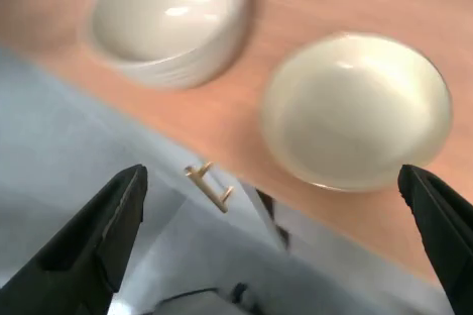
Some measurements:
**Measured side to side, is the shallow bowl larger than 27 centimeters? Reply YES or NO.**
NO

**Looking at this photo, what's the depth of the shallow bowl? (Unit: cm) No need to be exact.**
Roughly 28 centimeters from the viewpoint.

